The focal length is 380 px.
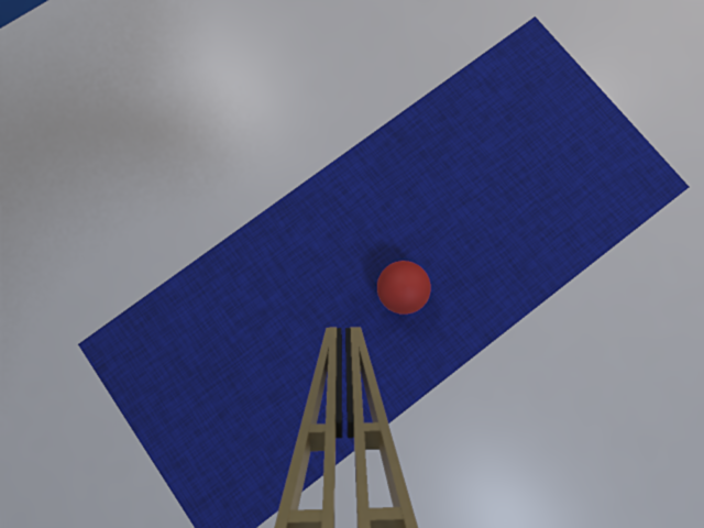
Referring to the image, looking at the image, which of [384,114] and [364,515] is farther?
[384,114]

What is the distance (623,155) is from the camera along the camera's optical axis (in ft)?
1.11

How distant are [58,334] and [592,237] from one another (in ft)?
1.54

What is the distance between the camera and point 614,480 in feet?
1.00

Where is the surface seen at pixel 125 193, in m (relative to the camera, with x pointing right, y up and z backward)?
(-0.203, 0.064, -0.340)

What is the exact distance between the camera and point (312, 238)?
33.2 centimetres

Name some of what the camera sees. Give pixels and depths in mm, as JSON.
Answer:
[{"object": "ball", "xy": [404, 287], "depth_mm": 283}]

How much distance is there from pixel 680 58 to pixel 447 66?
0.22 meters

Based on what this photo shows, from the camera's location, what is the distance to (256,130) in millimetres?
346

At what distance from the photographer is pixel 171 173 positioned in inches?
13.44

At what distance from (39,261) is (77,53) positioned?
0.20 meters

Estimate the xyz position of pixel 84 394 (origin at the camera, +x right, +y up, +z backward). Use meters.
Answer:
(-0.225, -0.110, -0.317)

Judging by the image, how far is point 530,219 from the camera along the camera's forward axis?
1.089 feet

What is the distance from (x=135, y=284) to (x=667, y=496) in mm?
473

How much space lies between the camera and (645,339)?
31.8cm

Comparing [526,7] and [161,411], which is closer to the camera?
[161,411]

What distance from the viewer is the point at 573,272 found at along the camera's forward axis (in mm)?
326

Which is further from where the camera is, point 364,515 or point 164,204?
point 164,204
